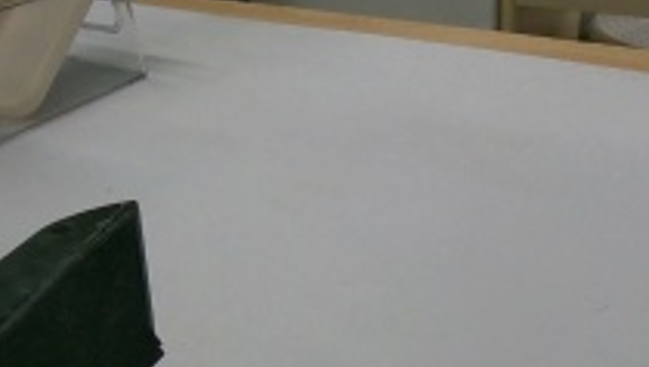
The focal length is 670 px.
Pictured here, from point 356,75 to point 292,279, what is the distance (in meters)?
0.207

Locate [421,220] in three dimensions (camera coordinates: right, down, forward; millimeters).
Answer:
(42, 16, 287)

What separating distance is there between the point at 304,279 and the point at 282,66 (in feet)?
0.771

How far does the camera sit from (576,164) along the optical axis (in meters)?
0.311

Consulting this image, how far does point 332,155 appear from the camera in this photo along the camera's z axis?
347mm

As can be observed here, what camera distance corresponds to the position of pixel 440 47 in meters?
0.465

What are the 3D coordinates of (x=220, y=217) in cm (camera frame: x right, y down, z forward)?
(-4.6, 1.5, 30.9)

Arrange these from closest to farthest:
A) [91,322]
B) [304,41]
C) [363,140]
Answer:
[91,322] < [363,140] < [304,41]

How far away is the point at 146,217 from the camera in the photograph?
316 millimetres

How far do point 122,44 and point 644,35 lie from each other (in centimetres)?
174.0

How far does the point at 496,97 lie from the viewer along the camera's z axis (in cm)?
38.7

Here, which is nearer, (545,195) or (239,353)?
(239,353)

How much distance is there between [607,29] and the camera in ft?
6.242

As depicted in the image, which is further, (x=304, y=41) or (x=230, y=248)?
(x=304, y=41)

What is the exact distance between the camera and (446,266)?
0.850 feet

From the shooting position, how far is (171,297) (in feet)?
0.864

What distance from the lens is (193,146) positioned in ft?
1.228

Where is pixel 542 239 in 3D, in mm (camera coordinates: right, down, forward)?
(89, 23, 265)

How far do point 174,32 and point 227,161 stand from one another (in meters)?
0.245

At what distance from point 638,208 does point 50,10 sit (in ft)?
1.129

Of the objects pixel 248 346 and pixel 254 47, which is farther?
pixel 254 47

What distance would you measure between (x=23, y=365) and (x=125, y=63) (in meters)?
0.421

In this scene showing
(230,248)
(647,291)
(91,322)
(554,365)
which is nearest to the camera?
(91,322)
